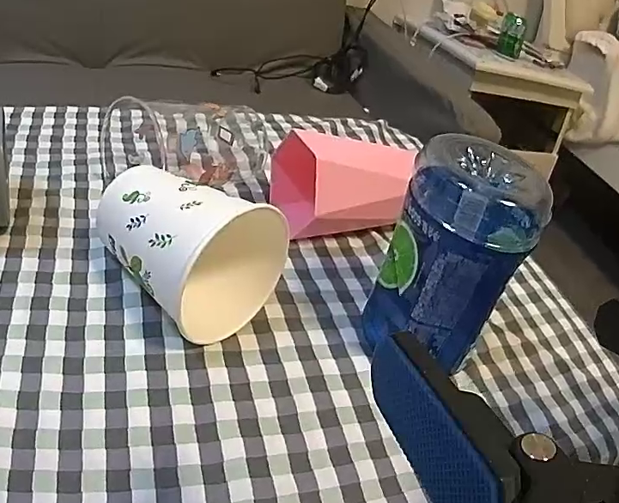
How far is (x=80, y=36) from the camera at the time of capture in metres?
0.98

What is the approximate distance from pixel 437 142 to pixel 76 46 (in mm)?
1008

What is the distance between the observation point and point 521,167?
9.71 inches

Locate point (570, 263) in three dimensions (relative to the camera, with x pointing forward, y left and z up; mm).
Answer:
(1458, -796, -59)

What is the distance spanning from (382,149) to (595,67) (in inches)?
54.52

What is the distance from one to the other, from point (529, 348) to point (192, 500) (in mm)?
223

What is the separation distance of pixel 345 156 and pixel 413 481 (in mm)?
192

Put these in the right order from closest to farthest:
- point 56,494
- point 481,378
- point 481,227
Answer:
point 56,494, point 481,227, point 481,378

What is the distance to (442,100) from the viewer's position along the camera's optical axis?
0.93 metres

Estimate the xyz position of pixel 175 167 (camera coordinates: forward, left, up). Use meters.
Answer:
(0.368, 0.096, 0.060)

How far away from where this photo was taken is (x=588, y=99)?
1385mm

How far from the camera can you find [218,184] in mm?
362

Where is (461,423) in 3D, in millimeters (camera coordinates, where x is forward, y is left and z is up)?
(85, -27, -29)

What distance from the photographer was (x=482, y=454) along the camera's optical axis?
0.08m

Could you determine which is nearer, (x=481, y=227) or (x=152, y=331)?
(x=481, y=227)

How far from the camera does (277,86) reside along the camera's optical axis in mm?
1120

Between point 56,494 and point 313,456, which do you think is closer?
point 56,494

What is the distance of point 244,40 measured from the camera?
1.12 meters

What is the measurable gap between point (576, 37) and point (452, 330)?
1.56 m

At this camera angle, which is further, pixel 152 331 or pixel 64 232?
pixel 64 232

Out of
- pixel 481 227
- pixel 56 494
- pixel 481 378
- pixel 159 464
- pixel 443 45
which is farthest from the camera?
pixel 443 45

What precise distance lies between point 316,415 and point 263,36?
1061mm

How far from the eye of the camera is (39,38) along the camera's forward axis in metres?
0.95
